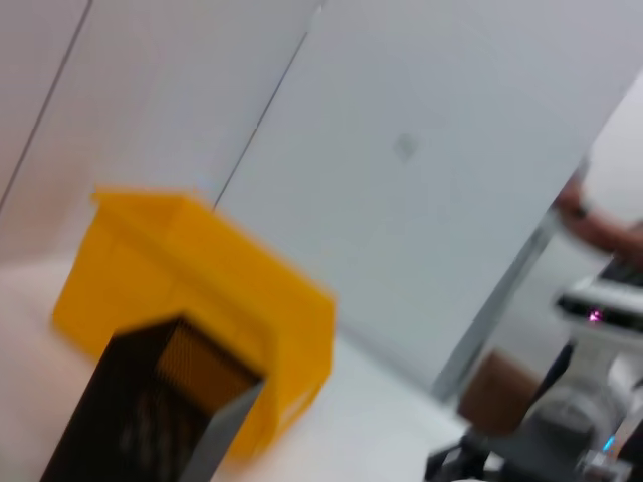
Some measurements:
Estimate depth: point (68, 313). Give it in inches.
It's 19.8 inches away.
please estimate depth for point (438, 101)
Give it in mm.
Around 813 millimeters.
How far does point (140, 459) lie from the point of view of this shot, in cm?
33.2 centimeters, roughly.
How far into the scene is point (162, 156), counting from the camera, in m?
It's 0.689 meters away.
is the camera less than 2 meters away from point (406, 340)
Yes.
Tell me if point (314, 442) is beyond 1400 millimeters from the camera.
No.
